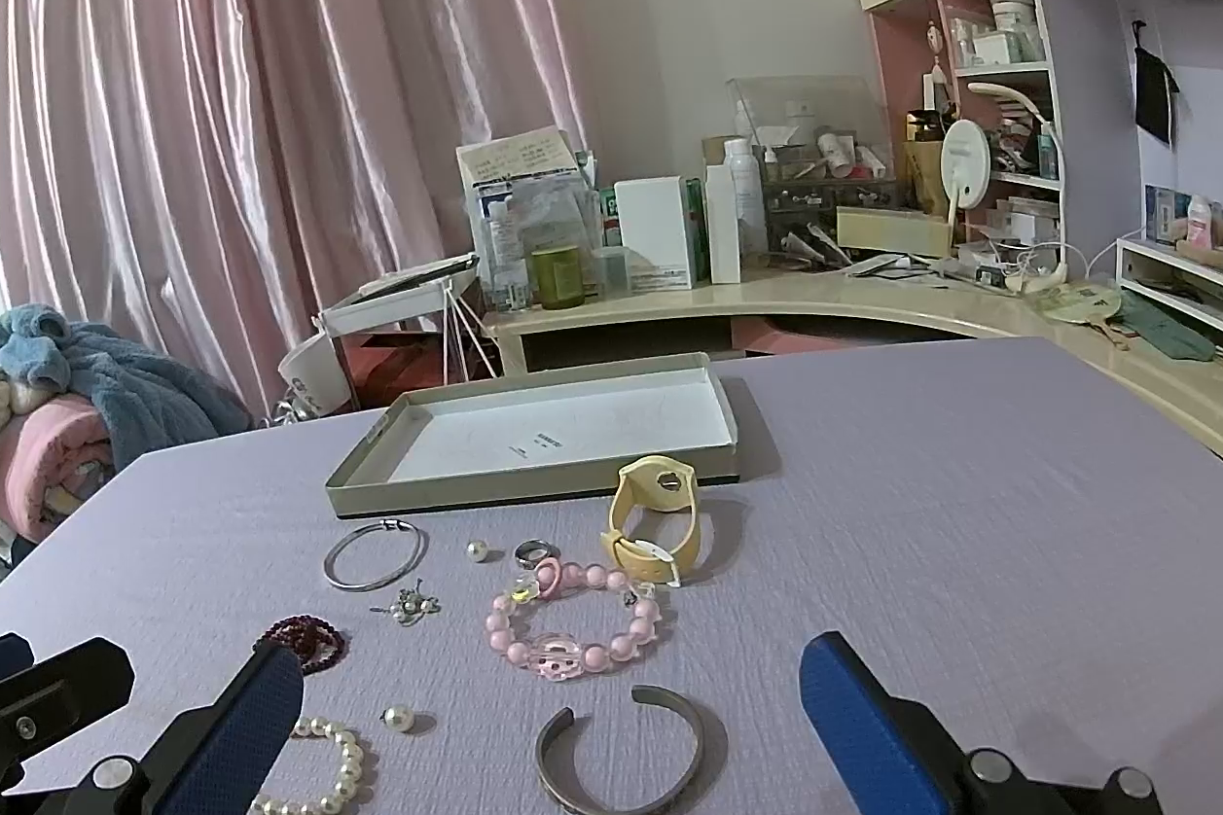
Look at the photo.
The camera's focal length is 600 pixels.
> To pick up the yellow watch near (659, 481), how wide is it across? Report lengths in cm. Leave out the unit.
5.5
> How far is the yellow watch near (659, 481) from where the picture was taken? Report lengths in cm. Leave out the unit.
35.4
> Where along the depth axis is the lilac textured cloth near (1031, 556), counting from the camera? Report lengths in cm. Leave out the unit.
25.6
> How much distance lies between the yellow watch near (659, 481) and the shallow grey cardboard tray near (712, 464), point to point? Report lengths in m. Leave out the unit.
0.047
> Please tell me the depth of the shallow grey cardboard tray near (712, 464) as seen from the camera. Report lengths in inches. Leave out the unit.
14.9
